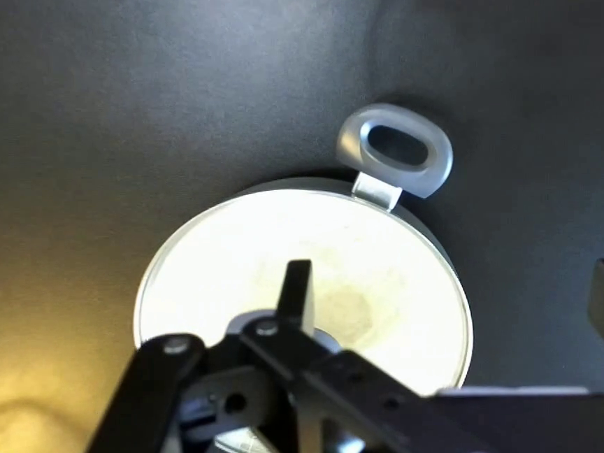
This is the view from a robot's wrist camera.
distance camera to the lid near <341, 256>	40.5 centimeters
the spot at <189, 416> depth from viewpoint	10.4 centimeters
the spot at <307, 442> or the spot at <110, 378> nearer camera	the spot at <307, 442>
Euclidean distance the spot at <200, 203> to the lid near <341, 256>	14.4 centimeters
